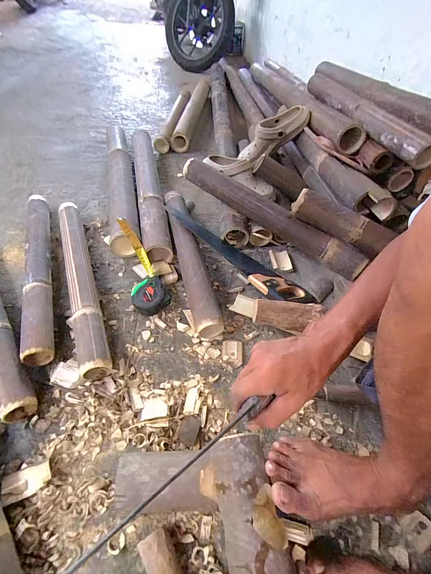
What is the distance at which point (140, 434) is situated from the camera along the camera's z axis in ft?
1.55

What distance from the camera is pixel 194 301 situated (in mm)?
619

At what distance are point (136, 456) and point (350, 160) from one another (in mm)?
779

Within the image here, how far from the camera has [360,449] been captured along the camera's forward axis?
48.2 centimetres

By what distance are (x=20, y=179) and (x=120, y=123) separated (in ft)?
1.79

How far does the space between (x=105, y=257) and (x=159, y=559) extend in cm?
61.8

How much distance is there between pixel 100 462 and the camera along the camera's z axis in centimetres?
45.5

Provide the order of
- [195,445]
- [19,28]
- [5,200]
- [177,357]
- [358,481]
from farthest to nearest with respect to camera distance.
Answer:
1. [19,28]
2. [5,200]
3. [177,357]
4. [195,445]
5. [358,481]

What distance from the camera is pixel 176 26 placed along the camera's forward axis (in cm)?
160.1

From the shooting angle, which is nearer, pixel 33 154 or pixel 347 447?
pixel 347 447

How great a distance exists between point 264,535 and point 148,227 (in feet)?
2.13

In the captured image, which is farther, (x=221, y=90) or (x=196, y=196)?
(x=221, y=90)

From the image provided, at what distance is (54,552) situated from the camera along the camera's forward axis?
0.38m

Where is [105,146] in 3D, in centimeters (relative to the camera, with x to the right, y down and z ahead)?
(-42.5, -54.4, 108.1)

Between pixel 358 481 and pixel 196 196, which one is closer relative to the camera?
pixel 358 481

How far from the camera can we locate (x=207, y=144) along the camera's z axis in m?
1.16

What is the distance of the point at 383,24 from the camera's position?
0.86 m

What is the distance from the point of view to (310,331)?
34.1cm

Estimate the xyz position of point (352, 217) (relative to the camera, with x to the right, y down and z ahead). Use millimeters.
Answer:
(315, -158, 636)

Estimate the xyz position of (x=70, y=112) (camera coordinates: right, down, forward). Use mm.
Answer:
(-635, -764, 1227)

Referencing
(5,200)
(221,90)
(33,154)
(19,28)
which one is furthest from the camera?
(19,28)

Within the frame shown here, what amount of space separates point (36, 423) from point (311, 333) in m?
0.49

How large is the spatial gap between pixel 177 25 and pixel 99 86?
0.62 meters
